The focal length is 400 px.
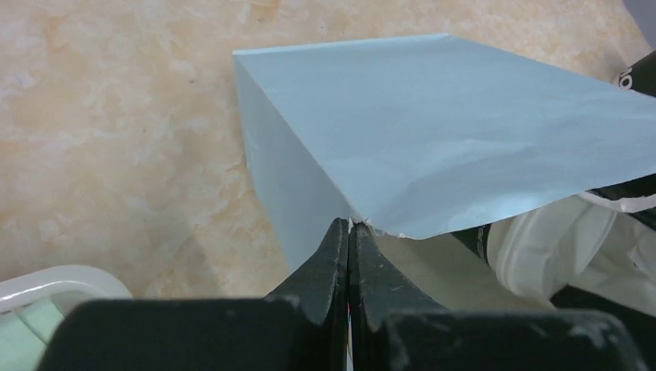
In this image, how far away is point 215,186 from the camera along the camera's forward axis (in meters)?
0.370

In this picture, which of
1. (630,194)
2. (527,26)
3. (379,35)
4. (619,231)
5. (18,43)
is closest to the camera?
(630,194)

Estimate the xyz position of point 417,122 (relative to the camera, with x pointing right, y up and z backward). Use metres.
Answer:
(0.045, 0.031, -0.197)

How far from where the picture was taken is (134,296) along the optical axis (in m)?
0.334

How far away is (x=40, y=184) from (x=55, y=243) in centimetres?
5.1

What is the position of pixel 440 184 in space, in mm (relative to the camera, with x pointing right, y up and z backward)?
(42, 0, -148)

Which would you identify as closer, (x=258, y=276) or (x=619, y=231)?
(x=619, y=231)

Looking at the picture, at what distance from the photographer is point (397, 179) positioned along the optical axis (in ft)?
0.508

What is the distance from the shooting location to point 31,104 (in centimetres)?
34.6

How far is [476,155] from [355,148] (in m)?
0.052

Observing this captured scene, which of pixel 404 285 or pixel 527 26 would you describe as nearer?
pixel 404 285

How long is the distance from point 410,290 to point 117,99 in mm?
362

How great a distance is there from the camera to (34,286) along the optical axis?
0.229 meters

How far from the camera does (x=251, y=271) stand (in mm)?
362

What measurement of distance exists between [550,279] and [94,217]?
34.0 centimetres

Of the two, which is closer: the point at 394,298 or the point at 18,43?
the point at 394,298

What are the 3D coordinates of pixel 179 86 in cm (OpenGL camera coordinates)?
(-13.9, 9.3, -38.2)

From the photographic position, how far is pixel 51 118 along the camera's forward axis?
0.348m

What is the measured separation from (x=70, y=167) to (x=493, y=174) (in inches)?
13.36

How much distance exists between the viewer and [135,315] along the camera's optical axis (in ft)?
0.110

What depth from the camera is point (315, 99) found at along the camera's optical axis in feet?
0.757

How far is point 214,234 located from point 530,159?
279 millimetres

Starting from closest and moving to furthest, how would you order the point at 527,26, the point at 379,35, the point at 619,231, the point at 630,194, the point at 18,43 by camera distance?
the point at 630,194 < the point at 619,231 < the point at 18,43 < the point at 379,35 < the point at 527,26
